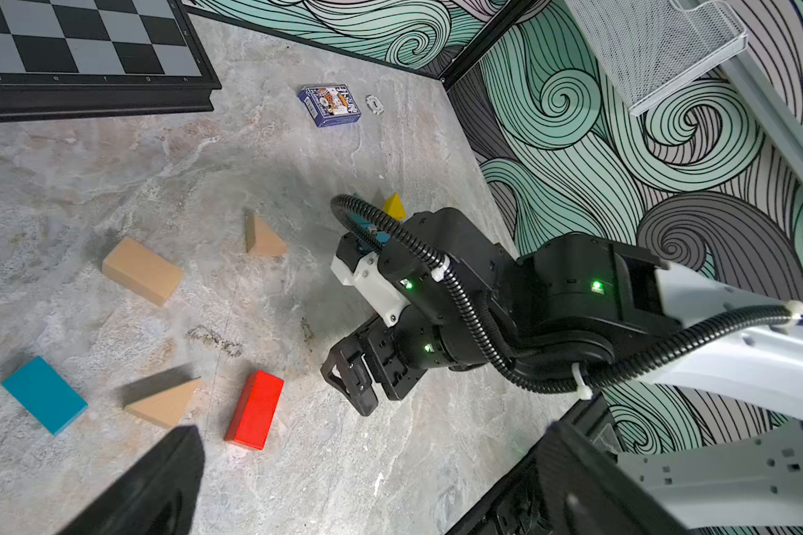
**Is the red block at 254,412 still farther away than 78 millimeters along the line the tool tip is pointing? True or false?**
true

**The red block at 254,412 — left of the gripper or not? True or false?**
true

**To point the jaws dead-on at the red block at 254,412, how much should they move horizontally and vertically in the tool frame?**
103 millimeters to the left and 197 millimeters down

